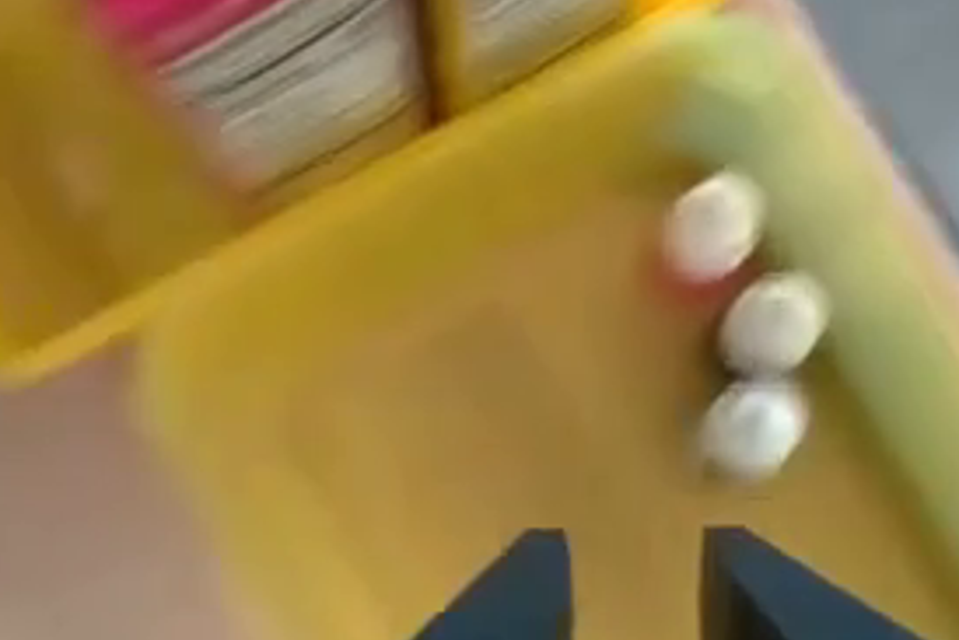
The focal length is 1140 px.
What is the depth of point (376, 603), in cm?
24.5
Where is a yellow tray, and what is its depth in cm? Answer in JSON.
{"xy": [47, 197], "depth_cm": 24.2}
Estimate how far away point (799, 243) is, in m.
0.22
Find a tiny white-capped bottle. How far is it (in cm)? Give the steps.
Location: (754, 421)
Edge pixels: (701, 430), (803, 430)
Size in the image = 803 - 701 = 102 px
Real size ≈ 2.0 cm
Depth = focal length * real size / size in the image = 1140 * 2.0 / 102 = 22.4 cm
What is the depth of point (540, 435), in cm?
25.1
